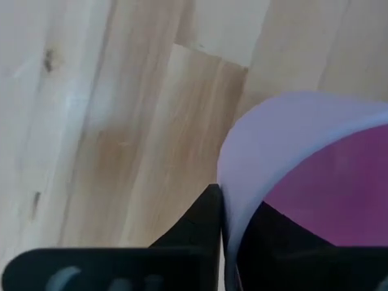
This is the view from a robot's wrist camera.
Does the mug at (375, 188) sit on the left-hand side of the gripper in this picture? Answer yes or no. no
